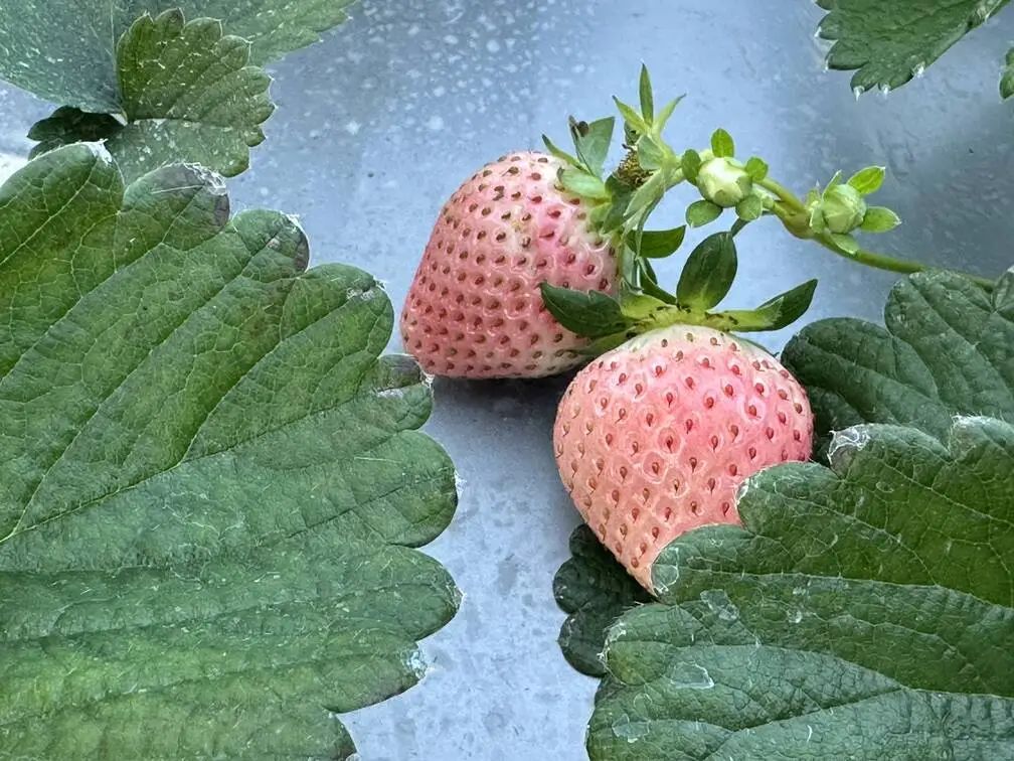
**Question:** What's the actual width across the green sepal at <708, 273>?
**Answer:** 0.3 in

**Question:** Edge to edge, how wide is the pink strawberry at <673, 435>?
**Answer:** 1.3 in

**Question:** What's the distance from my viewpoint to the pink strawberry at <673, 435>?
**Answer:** 9.8 in

